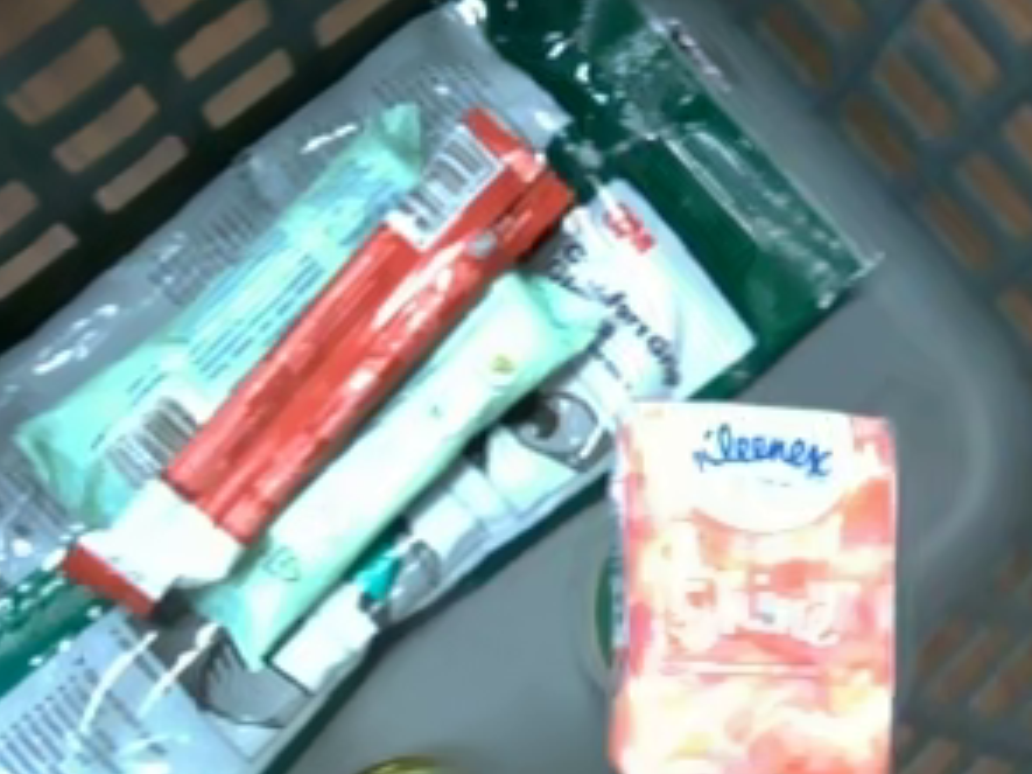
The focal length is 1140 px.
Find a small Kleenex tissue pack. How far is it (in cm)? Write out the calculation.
Location: (753, 597)
Edge pixels: (622, 596), (895, 600)
Size in the image = √((895 − 622)² + (600 − 596)²) = 273 px
True size ≈ 5.3 cm
Distance from the camera = focal length × true size ÷ size in the image = 1140 × 5.3 ÷ 273 = 22.1 cm
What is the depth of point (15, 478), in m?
0.285
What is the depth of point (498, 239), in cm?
28.5
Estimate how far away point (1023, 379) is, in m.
0.332
